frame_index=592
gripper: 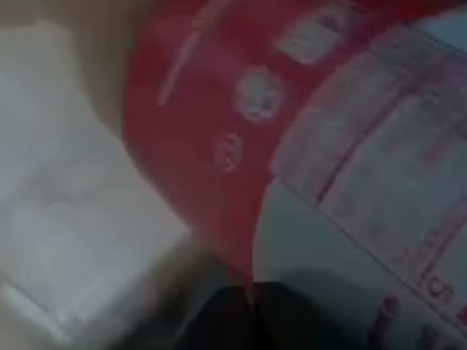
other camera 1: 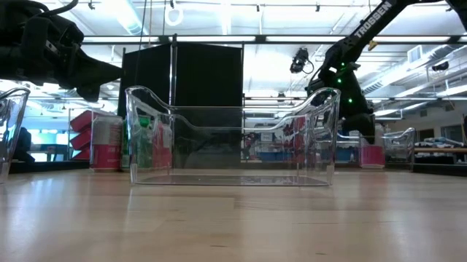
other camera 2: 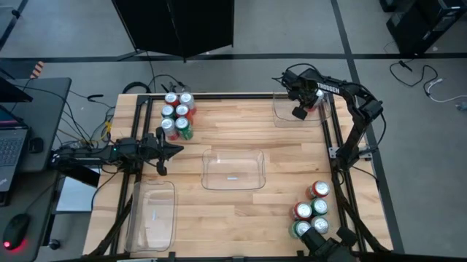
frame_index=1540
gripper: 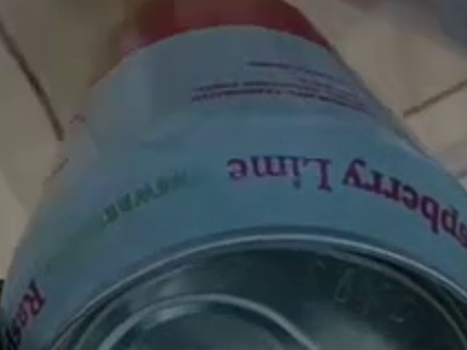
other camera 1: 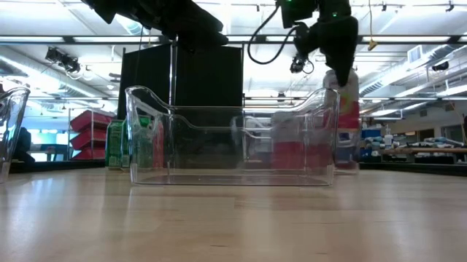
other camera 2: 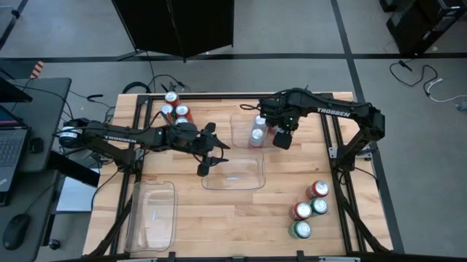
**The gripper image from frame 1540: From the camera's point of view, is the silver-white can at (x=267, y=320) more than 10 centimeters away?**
No.

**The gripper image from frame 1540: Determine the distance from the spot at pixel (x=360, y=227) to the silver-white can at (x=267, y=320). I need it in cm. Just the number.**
1.2

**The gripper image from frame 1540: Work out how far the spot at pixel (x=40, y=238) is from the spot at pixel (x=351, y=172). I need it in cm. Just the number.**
3.3

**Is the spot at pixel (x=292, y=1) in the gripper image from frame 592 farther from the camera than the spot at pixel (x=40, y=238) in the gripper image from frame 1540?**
Yes.

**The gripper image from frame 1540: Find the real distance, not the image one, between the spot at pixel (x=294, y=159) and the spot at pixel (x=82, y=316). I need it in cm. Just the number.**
2.6

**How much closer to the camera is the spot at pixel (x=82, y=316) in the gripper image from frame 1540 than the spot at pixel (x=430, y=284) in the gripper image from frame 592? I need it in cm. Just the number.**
2.1

